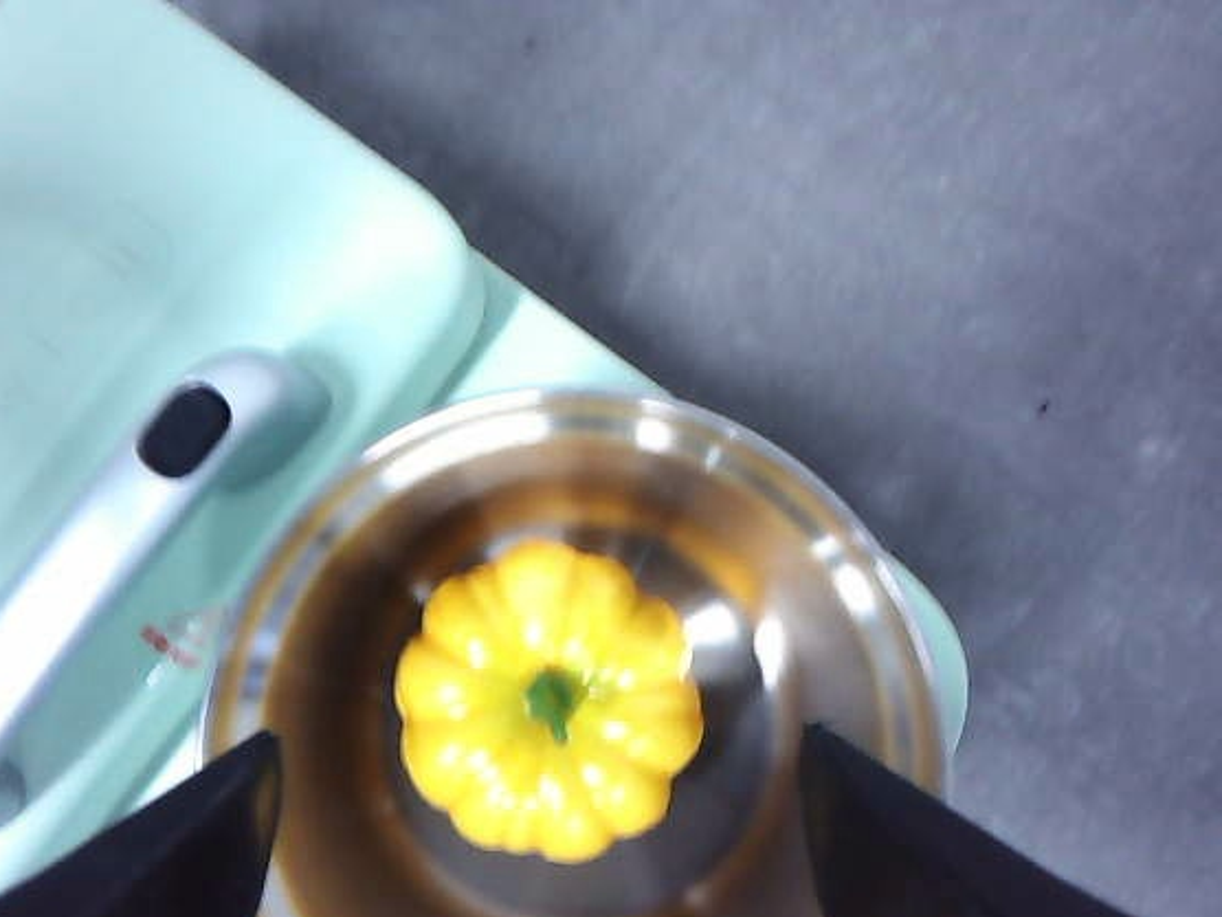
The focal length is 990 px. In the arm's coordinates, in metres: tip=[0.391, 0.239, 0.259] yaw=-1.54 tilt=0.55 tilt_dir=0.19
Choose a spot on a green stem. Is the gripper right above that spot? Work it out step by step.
Green stem: at (554, 693)
Going straight down, the gripper lands at: (582, 732)
Gap right in the image ≈ -0.006 m
Gap up in the image ≈ 0.008 m
Image right, in the arm's axes = (cos(yaw), sin(yaw)) = (cos(-1.54), sin(-1.54)) = (0.031, -1.000)
Image up, in the arm's axes = (-sin(yaw), cos(yaw)) = (1.000, 0.031)
Move = gap right * image right + gap up * image up = -0.006 * (0.031, -1.000) + 0.008 * (1.000, 0.031) = (0.008, 0.006) m
Target = tip + move = (0.391, 0.239) + (0.008, 0.006) = (0.399, 0.245) m
Length of the move = sqrt(0.008^2 + 0.006^2) = 0.010 m
Lined up (within 0.02 m)? 0.010 < 0.02, so yes
